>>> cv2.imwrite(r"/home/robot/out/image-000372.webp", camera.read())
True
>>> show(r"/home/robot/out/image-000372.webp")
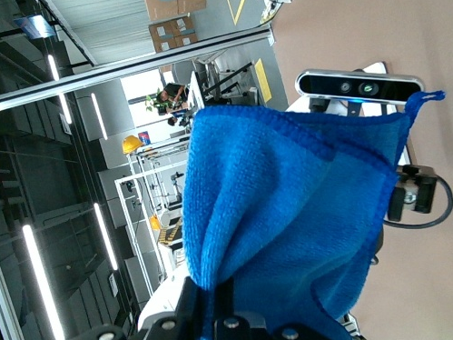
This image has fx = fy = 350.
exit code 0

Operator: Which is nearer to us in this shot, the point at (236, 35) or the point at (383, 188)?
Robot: point at (383, 188)
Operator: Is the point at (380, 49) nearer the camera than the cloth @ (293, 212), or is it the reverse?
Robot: cloth @ (293, 212)
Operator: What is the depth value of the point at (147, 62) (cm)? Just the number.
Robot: 136.1
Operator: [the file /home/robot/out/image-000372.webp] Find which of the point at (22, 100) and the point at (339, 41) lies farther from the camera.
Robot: point at (22, 100)
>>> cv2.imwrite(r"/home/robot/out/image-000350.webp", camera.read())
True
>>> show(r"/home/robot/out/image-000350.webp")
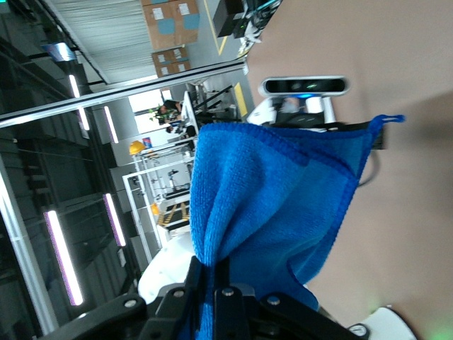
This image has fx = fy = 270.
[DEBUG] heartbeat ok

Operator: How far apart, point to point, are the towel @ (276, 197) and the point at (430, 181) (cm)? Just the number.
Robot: 51.9
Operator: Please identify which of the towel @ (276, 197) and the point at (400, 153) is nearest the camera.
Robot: towel @ (276, 197)
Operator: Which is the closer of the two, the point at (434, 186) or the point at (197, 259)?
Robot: point at (197, 259)
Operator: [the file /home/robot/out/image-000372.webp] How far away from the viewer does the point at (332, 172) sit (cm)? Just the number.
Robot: 16.1
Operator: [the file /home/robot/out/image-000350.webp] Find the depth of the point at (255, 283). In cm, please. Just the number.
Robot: 16.0
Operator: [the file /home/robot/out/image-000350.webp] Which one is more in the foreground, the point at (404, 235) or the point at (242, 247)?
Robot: point at (242, 247)
